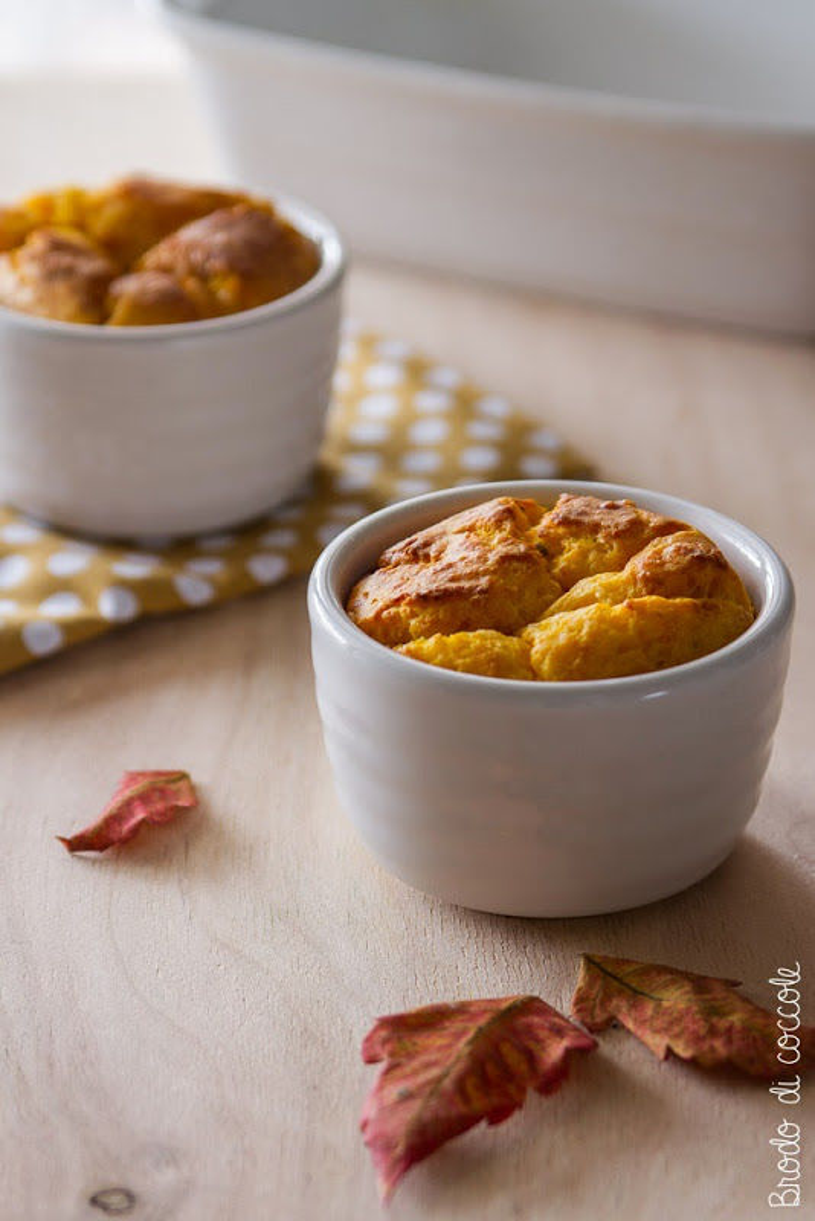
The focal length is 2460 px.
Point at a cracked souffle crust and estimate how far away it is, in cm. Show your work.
Location: (554, 591)
Endpoints: (350, 594), (747, 594)
Size in the image = 747 - 350 = 397 px
Real size ≈ 7.7 cm
Distance = focal length × real size / size in the image = 2460 × 7.7 / 397 = 47.7 cm
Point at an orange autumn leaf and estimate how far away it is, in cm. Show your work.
Location: (458, 1073)
Endpoints: (360, 1125), (562, 1015)
Size in the image = √((562 - 360)² + (1125 - 1015)²) = 230 px
Real size ≈ 4.0 cm
Distance = focal length × real size / size in the image = 2460 × 4.0 / 230 = 42.8 cm
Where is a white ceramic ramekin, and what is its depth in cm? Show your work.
Location: (547, 742)
Endpoints: (322, 724), (766, 751)
Size in the image = √((766 - 322)² + (751 - 724)²) = 445 px
Real size ≈ 8.3 cm
Distance = focal length × real size / size in the image = 2460 × 8.3 / 445 = 45.9 cm
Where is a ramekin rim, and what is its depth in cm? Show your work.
Location: (551, 690)
Endpoints: (309, 594), (789, 608)
Size in the image = √((789 - 309)² + (608 - 594)²) = 480 px
Real size ≈ 8.9 cm
Distance = focal length × real size / size in the image = 2460 × 8.9 / 480 = 45.6 cm
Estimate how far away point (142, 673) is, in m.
0.575
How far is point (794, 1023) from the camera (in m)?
0.447
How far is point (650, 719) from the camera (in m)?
0.445
